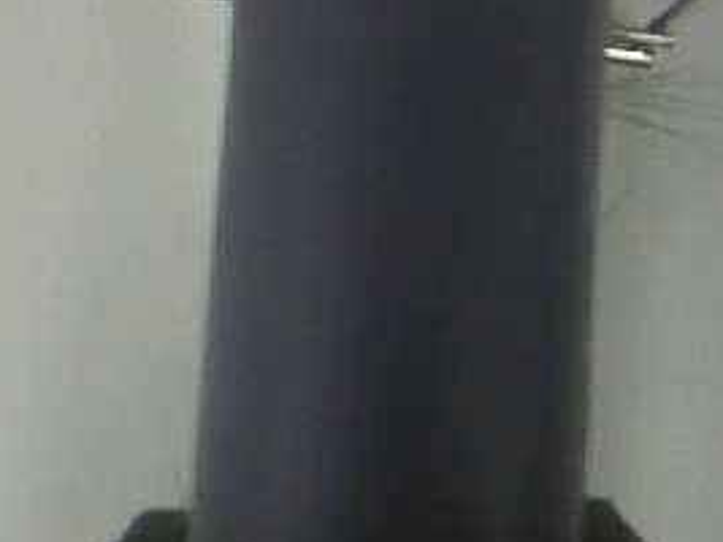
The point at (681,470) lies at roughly 23.9cm from the camera.
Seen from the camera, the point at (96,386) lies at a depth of 22.7cm.
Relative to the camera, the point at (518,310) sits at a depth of 10.1cm.
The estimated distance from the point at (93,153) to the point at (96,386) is 3.9cm.
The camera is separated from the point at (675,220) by 24.0cm.
